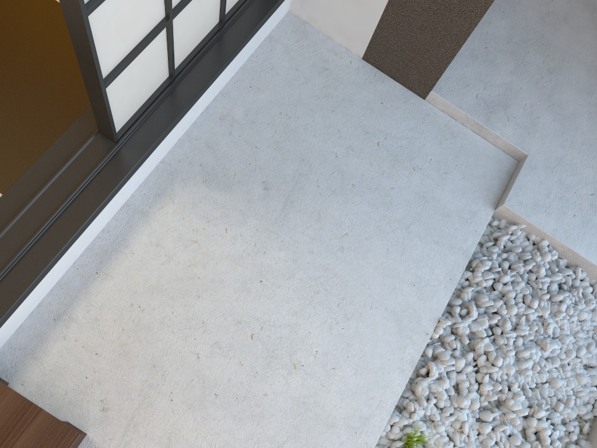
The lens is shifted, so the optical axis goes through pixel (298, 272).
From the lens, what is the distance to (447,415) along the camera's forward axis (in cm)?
177

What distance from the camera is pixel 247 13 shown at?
75.3 inches

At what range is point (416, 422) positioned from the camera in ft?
5.72

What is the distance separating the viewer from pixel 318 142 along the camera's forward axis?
1972 millimetres

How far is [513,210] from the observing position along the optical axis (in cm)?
199

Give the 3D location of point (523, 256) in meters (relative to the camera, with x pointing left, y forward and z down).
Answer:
(-0.88, 2.00, -0.06)

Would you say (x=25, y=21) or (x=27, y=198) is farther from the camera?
(x=25, y=21)

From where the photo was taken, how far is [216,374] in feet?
5.39

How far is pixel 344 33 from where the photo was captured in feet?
6.81

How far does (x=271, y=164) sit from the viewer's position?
1.91 meters

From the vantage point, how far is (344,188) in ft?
6.35

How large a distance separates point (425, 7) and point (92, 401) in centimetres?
170

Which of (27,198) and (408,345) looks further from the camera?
(408,345)

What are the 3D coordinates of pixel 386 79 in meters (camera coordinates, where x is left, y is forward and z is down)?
(-0.37, 2.13, -0.80)

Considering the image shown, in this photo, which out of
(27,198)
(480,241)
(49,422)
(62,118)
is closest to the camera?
(49,422)

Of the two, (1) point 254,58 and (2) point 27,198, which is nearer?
(2) point 27,198

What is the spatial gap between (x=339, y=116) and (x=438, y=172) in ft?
1.47

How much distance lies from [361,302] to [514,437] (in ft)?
2.31

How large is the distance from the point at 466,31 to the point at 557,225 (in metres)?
0.81

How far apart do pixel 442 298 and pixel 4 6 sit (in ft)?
5.97

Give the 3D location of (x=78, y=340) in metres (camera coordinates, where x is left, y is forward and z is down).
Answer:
(0.68, 1.59, 0.21)

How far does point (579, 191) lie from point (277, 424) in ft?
4.97

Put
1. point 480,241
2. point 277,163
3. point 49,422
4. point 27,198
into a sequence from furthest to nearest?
point 480,241, point 277,163, point 27,198, point 49,422
